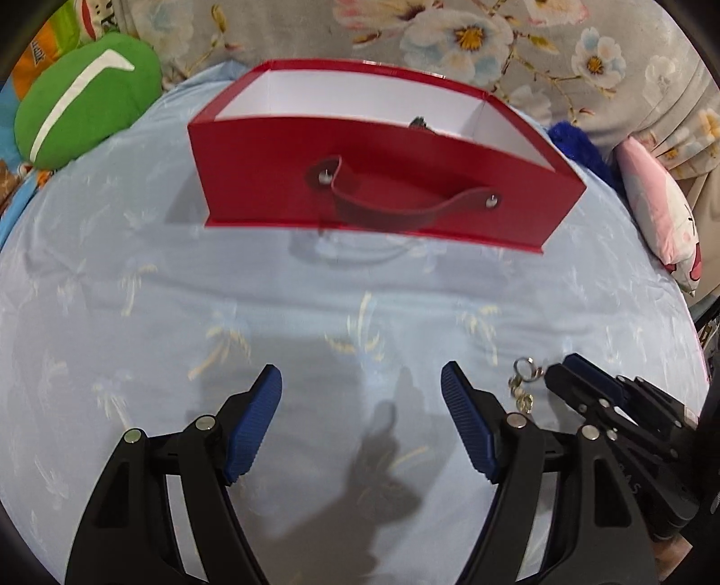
For my depth test, please say which of the spot at (441, 461) and the spot at (241, 305) is the farther object.
[A] the spot at (241, 305) [B] the spot at (441, 461)
A
How far does the camera sit from the spot at (548, 404)?
[A] 15.6 cm [B] 30.8 cm
A
Quick one: depth of the spot at (376, 215)?
[A] 26.8 cm [B] 15.9 cm
B
Need to know how much deeper the spot at (593, 245) is than the spot at (230, 313).
[A] 5.7 cm [B] 12.4 cm
B
Taking depth into account, what's the distance between the spot at (376, 215) and the spot at (548, 404)?
[A] 31.5 cm [B] 18.2 cm
B
how far away is the spot at (172, 101) from the camera in this shot
[A] 183.0 cm [B] 34.1 cm [C] 59.7 cm [D] 104.5 cm
B
